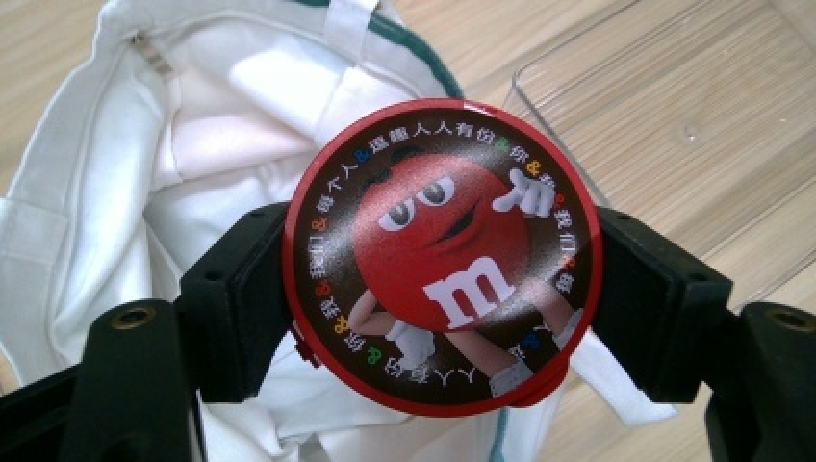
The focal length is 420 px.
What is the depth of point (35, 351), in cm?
18.9
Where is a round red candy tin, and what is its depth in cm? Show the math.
Pixel: (443, 264)
Endpoints: (283, 257), (599, 257)
Apparent size = 599 - 283 = 316 px
True size ≈ 5.8 cm
Distance from the camera = focal length · true size / apparent size = 420 · 5.8 / 316 = 7.7 cm
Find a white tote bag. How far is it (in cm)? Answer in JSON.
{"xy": [220, 85], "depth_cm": 26.5}
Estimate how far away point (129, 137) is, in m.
0.229
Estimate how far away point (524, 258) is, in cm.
7.5
